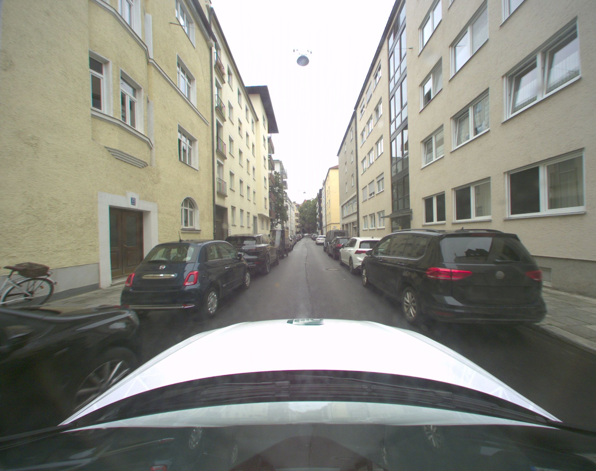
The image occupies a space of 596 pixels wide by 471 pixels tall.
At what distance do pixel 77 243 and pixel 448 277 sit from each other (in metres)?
8.17

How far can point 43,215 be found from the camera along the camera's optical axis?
4.90 meters

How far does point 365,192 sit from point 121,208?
18988 millimetres

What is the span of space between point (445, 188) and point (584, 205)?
4.67 m

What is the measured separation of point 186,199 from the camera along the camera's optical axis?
38.0 ft

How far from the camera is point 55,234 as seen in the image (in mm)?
5133

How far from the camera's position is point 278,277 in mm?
7976

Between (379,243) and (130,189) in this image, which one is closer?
(379,243)

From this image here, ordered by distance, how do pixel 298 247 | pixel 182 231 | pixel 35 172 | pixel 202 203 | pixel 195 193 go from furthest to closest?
1. pixel 298 247
2. pixel 202 203
3. pixel 195 193
4. pixel 182 231
5. pixel 35 172

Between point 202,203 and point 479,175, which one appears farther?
point 202,203

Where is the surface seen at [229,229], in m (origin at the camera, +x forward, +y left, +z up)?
(16.89, 5.51, 0.38)

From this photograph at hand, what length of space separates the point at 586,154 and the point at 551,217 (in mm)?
1376

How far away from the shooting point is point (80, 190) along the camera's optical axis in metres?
5.75

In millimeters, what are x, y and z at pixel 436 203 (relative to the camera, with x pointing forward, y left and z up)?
(9992, -6007, 1338)

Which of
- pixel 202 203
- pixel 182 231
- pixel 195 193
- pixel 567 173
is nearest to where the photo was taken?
pixel 567 173

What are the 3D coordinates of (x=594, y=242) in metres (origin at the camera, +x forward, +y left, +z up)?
(4.48, -5.87, -0.16)

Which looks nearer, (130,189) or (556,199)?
(556,199)

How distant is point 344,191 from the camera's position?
108ft

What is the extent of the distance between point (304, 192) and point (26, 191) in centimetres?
4141

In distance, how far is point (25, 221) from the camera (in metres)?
4.58

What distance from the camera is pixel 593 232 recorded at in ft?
14.7

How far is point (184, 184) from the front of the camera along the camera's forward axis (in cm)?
1078

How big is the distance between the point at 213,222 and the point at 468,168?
13097mm
